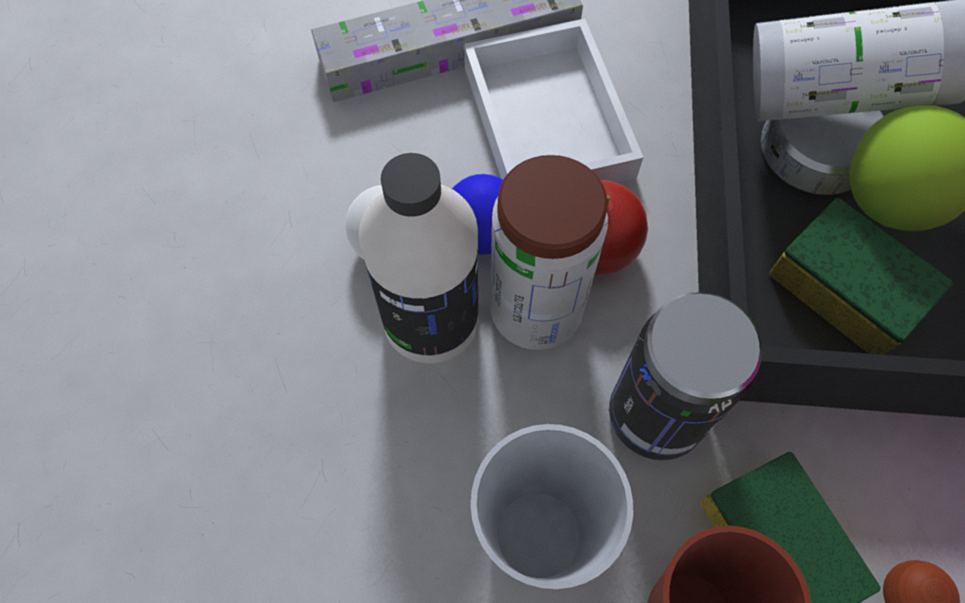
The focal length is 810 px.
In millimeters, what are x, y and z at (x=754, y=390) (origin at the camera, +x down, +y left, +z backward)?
(58, -176, -522)

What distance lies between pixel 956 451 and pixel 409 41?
1.588ft

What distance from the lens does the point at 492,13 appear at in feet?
2.092

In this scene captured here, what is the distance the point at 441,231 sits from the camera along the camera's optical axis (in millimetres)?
427

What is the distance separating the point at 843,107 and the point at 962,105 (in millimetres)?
174

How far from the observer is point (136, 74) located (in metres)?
0.656

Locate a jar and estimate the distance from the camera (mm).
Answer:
(684,374), 412 mm

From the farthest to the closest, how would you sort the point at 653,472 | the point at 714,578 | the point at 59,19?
the point at 59,19 > the point at 653,472 > the point at 714,578

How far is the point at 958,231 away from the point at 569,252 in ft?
1.133

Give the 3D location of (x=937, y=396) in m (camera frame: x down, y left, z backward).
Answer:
(0.060, -0.285, -0.505)

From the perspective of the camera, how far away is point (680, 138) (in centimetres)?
63.1

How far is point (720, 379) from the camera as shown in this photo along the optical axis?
411mm

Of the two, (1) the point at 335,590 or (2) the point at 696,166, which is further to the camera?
(2) the point at 696,166

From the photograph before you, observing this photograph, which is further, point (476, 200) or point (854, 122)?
point (854, 122)

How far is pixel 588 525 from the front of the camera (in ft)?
1.576

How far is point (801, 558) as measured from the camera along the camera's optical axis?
0.469 m

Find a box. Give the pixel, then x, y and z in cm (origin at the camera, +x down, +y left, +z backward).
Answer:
(422, 39), at (-20.4, 4.7, -62.7)

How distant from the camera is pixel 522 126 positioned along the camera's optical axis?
632 millimetres

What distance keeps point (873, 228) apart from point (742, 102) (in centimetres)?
15.4
